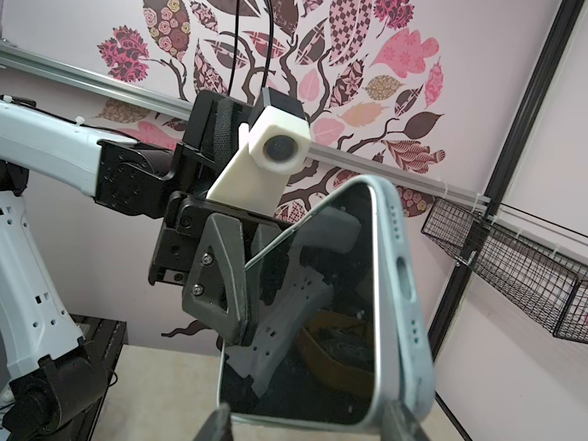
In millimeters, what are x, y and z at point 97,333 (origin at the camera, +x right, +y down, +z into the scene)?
(-373, 201, 733)

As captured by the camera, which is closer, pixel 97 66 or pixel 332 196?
pixel 332 196

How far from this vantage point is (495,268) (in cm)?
82.2

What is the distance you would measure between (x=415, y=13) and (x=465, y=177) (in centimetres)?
36.1

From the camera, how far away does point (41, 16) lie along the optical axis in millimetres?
617

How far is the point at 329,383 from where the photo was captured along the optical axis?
11.4 centimetres

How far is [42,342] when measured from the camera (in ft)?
1.403

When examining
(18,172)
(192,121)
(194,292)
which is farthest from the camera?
(18,172)

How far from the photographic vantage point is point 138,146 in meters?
0.359

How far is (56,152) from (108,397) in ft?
1.347

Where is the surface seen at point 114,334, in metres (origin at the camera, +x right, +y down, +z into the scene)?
(-0.350, 0.208, 0.751)

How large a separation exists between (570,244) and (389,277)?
30.54 inches

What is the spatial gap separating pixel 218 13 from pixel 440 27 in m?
0.448

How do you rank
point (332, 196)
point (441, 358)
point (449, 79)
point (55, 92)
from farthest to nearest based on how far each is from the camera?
point (441, 358) → point (449, 79) → point (55, 92) → point (332, 196)

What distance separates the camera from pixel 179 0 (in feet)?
2.140

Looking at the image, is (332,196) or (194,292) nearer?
(332,196)

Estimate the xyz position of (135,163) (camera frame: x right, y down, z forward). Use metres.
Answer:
(-0.142, -0.049, 0.340)

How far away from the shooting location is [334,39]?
2.368 feet

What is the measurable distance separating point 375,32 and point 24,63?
619mm

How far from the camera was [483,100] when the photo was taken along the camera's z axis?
82.3cm

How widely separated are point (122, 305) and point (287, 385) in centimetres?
74.6

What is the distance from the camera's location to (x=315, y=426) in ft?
0.381

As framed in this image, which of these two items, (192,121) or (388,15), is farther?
(388,15)
